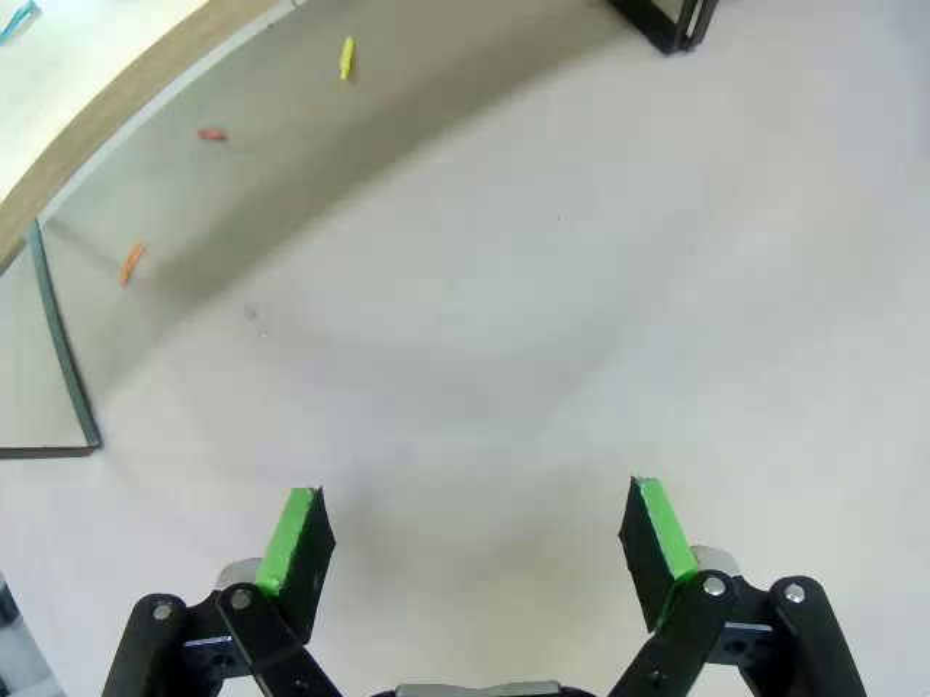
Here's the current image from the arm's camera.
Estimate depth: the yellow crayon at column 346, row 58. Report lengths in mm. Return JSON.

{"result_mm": 260}

